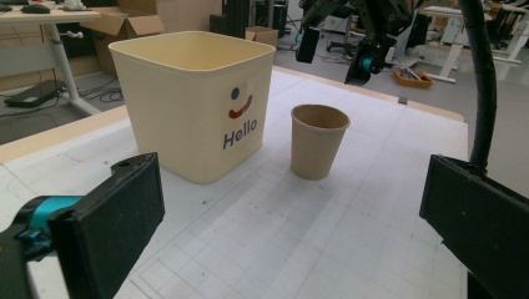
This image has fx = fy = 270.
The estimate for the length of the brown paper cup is 9.9 cm.
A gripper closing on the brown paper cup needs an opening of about 5.8 cm.
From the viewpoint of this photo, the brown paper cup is 32.4 cm away.
